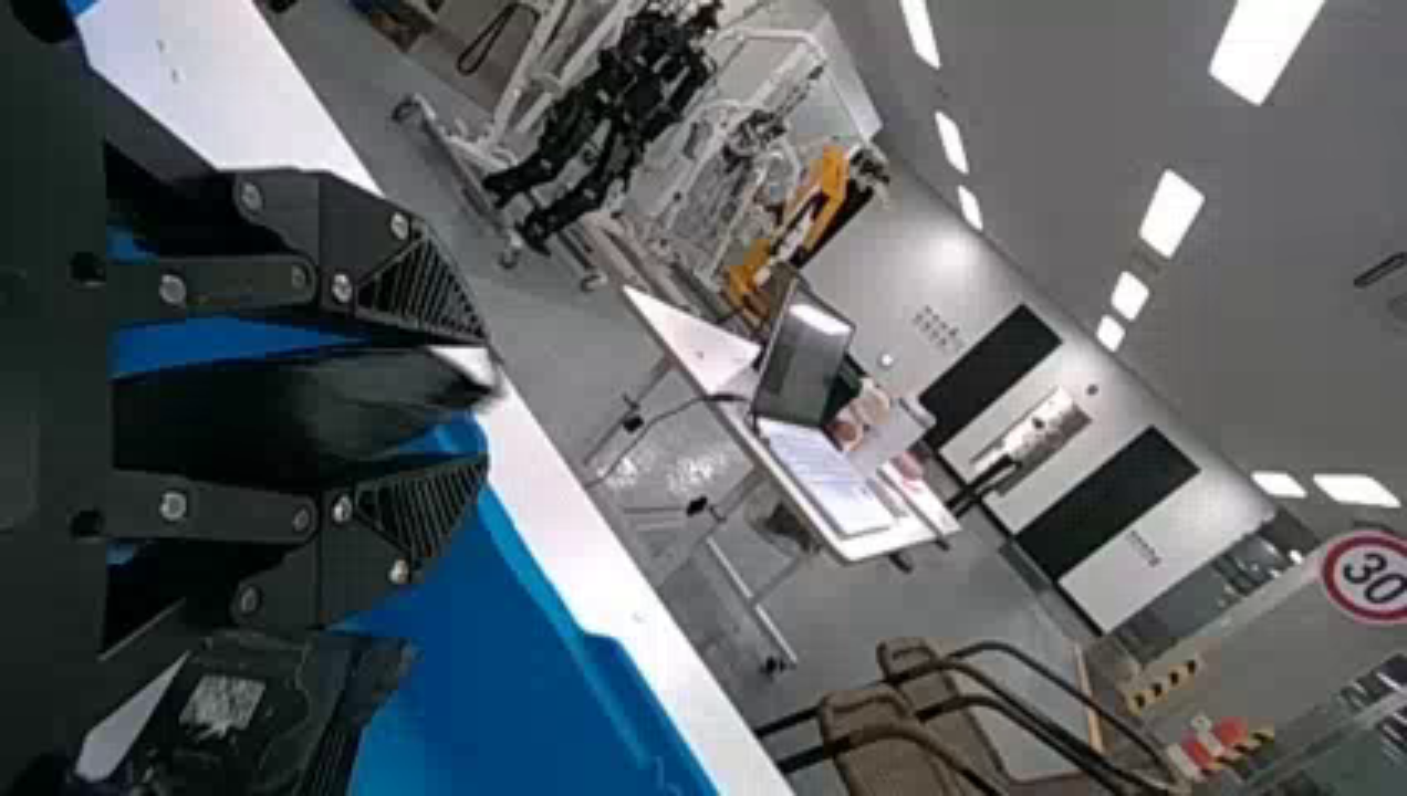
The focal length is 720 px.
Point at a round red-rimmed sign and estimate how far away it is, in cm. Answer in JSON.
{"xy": [1365, 558], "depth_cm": 366.0}
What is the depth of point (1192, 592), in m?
7.933
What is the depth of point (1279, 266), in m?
4.029
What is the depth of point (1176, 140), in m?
3.876
